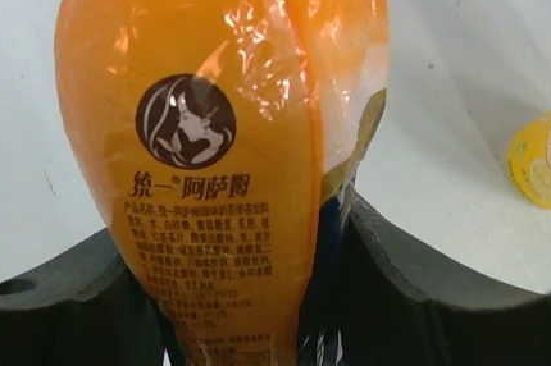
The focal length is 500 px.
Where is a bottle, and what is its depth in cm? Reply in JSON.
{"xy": [222, 31], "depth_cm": 7.1}
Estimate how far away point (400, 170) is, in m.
0.386
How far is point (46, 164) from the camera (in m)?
0.447
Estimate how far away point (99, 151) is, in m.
0.077
